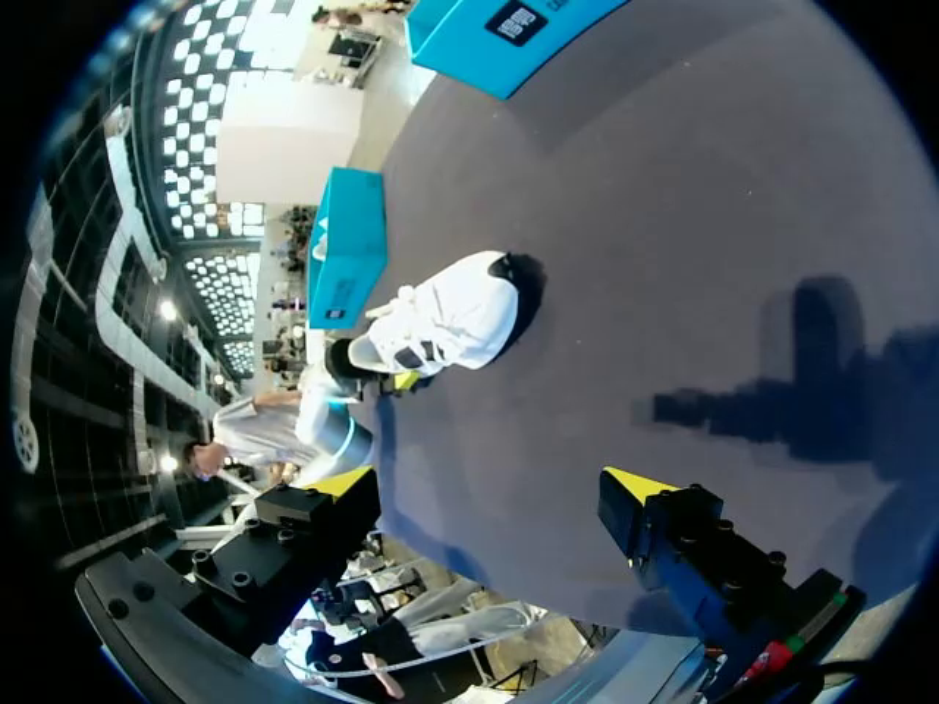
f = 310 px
Is the white shoe at 455,319 small enough across to fit a 6 centimetres opening? -> no
In the actual world, the white shoe at 455,319 is how far from the teal box at 341,282? -> Close to 47.0 centimetres.
